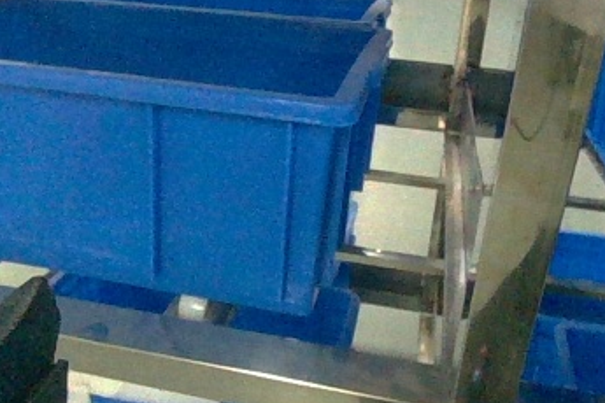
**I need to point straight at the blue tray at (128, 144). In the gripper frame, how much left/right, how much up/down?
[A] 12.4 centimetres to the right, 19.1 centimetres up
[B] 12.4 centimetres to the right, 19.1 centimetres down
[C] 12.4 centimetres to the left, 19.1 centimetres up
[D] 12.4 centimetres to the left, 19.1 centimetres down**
[D] 12.4 centimetres to the left, 19.1 centimetres down

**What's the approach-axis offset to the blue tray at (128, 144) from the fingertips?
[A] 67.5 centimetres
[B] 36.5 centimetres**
[B] 36.5 centimetres

